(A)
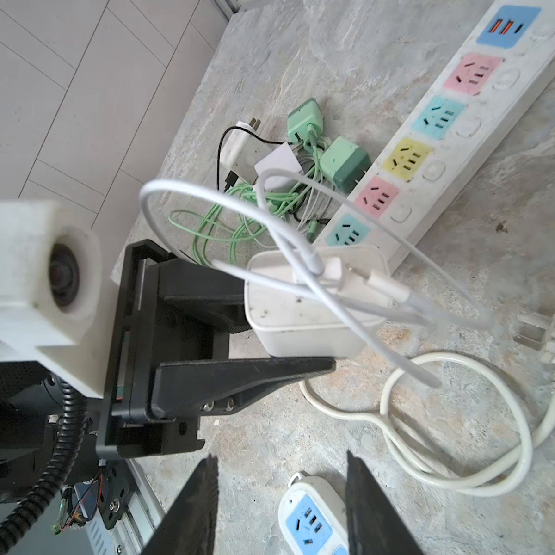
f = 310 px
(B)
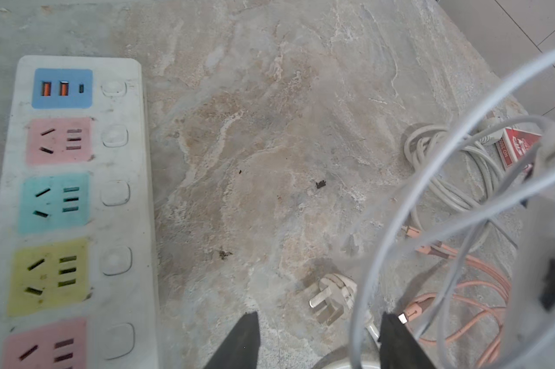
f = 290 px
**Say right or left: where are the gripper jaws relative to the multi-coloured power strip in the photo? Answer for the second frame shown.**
Right

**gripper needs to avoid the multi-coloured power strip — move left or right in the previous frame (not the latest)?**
Left

